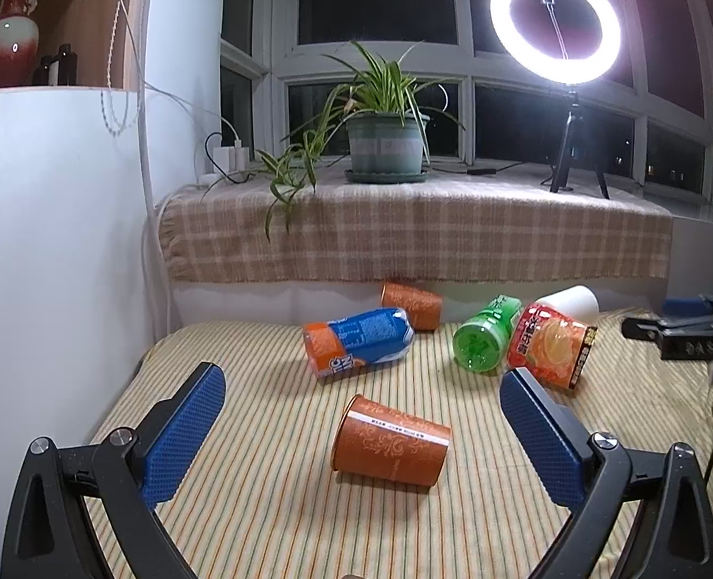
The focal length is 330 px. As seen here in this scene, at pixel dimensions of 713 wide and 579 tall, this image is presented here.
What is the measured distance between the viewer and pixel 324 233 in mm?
457

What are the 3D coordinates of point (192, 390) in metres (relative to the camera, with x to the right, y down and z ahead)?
(-0.049, 0.031, 0.089)

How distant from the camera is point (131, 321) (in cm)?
41.9

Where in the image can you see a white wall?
[34,256]

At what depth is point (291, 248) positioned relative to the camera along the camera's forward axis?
0.468 m

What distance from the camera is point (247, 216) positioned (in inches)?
17.69

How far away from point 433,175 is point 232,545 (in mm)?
650

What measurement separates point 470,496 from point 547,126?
130.4 cm

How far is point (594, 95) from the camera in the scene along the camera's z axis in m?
0.924

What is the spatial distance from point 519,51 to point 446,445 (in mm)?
607

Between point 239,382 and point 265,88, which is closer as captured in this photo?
point 239,382

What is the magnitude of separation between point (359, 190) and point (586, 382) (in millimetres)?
394

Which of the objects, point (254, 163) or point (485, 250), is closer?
point (485, 250)

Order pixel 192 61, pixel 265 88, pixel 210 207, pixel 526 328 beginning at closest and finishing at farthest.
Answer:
pixel 526 328 → pixel 210 207 → pixel 192 61 → pixel 265 88

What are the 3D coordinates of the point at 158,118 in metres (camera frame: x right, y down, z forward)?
(-0.331, -0.279, 0.427)

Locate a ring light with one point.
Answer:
(555, 24)

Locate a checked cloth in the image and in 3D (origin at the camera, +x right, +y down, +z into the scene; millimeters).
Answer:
(412, 235), at (78, -75, 452)

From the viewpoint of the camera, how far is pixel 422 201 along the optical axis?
17.02 inches

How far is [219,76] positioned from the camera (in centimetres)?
61.1

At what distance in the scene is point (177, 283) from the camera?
0.501 m

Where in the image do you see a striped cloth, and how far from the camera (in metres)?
(304, 516), 0.218 metres

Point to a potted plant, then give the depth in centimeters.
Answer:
(385, 143), 48.9 centimeters
